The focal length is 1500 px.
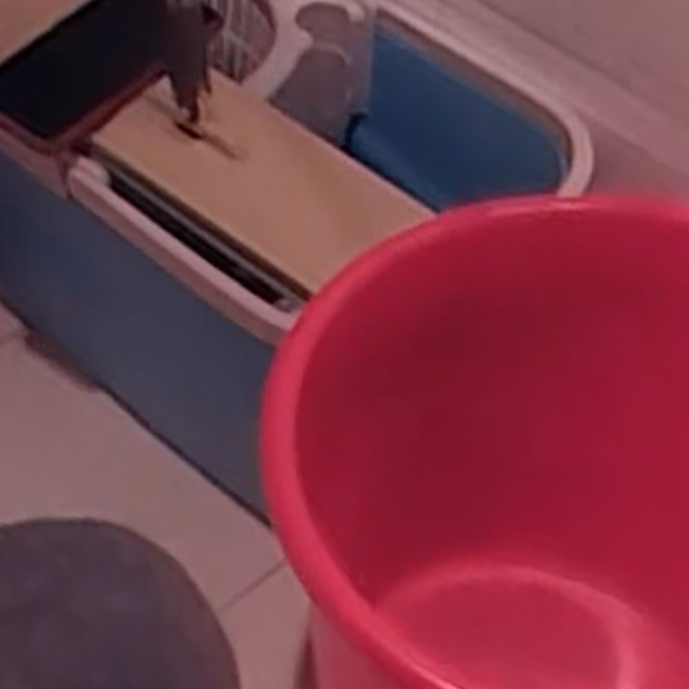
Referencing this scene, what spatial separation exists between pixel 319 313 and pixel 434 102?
0.305 metres

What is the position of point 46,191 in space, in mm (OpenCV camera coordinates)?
(-195, -100, 983)

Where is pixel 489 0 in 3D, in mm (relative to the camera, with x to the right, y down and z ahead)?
(97, -231, 1031)

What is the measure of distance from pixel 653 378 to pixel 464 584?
227 mm

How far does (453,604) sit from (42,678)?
0.673 meters

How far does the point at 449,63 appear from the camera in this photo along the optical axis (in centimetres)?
107.1

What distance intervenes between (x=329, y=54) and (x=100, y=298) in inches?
9.82

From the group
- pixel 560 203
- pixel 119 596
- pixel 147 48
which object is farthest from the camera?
pixel 147 48

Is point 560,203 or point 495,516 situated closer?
point 560,203

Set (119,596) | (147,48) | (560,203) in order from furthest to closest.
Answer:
(147,48)
(560,203)
(119,596)

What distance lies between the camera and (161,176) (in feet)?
3.100

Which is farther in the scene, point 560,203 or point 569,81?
point 569,81

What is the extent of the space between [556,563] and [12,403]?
0.448m

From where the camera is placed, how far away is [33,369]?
3.920ft

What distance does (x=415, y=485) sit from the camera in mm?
1055

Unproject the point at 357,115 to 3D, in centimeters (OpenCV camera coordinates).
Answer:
(1.0, -17.2, 114.2)

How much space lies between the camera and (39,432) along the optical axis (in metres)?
1.176

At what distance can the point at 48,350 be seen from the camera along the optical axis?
46.93 inches

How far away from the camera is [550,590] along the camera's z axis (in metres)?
1.053

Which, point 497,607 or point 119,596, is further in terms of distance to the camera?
point 497,607

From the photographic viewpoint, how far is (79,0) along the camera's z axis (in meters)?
1.018

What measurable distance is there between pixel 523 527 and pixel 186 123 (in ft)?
1.183

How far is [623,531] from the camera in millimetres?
1012
